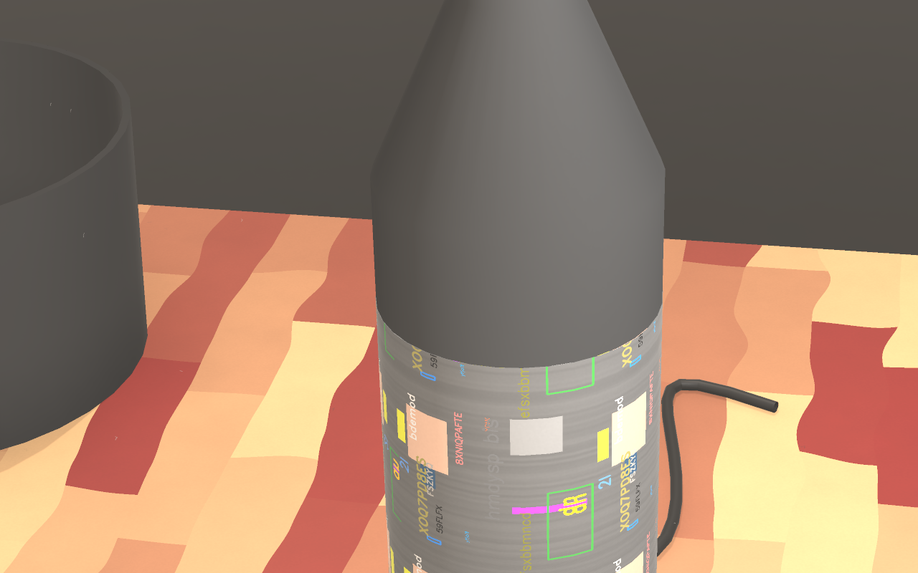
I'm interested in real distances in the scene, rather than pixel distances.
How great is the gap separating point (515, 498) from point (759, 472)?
0.22 m

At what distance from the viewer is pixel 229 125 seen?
8.757 feet

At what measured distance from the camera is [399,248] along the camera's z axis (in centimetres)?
57.3

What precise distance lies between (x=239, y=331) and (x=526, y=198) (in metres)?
0.35

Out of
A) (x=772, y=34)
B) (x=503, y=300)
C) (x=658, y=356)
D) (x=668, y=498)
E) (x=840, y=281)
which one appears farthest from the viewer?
(x=772, y=34)

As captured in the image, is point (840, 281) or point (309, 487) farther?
point (840, 281)

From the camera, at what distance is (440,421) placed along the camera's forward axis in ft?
1.93

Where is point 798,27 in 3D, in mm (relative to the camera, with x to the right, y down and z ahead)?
(428, -327, 2882)

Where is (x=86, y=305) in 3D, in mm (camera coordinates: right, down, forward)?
(-134, 7, 822)

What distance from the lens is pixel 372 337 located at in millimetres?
883

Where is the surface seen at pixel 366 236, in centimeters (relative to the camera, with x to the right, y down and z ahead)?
(-3.9, -2.1, 95.6)

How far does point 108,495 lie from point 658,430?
0.25 metres

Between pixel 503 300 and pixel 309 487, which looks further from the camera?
pixel 309 487

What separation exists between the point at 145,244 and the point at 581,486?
0.40m

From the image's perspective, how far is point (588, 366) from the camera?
22.71 inches

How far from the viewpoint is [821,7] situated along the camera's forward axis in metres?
2.94

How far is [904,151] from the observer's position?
2.57 metres

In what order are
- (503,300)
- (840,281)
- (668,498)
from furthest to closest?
(840,281) > (668,498) > (503,300)

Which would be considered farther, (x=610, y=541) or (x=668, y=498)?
(x=668, y=498)

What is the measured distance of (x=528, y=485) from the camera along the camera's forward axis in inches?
23.23

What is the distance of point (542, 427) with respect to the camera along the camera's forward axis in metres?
0.58

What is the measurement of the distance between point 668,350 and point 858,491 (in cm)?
11.2

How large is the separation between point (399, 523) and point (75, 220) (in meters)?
0.24
